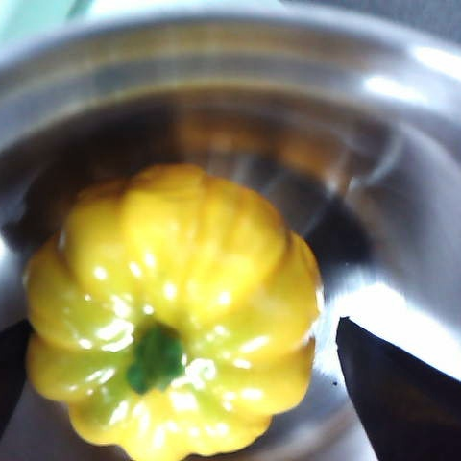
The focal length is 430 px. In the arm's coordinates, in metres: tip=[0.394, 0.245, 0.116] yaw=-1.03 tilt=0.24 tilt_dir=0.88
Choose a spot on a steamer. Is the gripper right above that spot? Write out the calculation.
Steamer: at (186, 78)
Going straight down, the gripper lands at: (187, 333)
Offset right in the picture ≈ -0.002 m
Offset up in the picture ≈ 0.072 m
Picture right, in the arm's axes = (cos(yaw), sin(yaw)) = (cos(-1.03), sin(-1.03)) = (0.515, -0.857)
Picture up, in the arm's axes = (-sin(yaw), cos(yaw)) = (0.857, 0.515)
Move = offset right * picture right + offset up * picture up = -0.002 * (0.515, -0.857) + 0.072 * (0.857, 0.515) = (0.061, 0.039) m
Goal = tip + move = (0.394, 0.245) + (0.061, 0.039) = (0.455, 0.284) m
Distance to move = sqrt(0.061^2 + 0.039^2) = 0.072 m
Lined up (within 0.02 m)? 0.072 >= 0.02, so no
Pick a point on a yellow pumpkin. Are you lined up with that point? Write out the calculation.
Yellow pumpkin: at (177, 299)
Going straight down, the gripper lands at: (187, 333)
Offset right in the picture ≈ -0.001 m
Offset up in the picture ≈ 0.018 m
Picture right, in the arm's axes = (cos(yaw), sin(yaw)) = (cos(-1.03), sin(-1.03)) = (0.515, -0.857)
Picture up, in the arm's axes = (-sin(yaw), cos(yaw)) = (0.857, 0.515)
Move = offset right * picture right + offset up * picture up = -0.001 * (0.515, -0.857) + 0.018 * (0.857, 0.515) = (0.015, 0.010) m
Goal = tip + move = (0.394, 0.245) + (0.015, 0.010) = (0.409, 0.255) m
Distance to move = sqrt(0.015^2 + 0.010^2) = 0.018 m
Lined up (within 0.02 m)? 0.018 < 0.02, so yes
